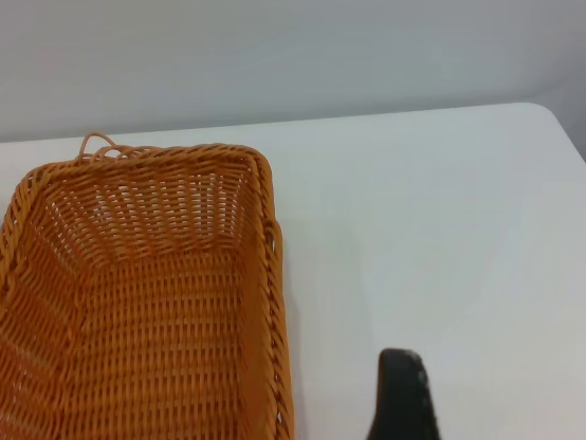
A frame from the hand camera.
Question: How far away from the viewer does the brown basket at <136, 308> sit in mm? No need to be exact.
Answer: Approx. 494 millimeters

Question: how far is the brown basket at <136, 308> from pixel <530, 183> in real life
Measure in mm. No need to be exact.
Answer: Approx. 364 millimeters

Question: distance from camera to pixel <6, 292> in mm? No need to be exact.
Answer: Approx. 418 millimeters

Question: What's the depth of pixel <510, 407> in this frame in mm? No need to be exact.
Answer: Approx. 429 millimeters

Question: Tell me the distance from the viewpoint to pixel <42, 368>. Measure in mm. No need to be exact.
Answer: Approx. 441 millimeters

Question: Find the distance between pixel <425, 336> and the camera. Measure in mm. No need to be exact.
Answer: Approx. 473 millimeters

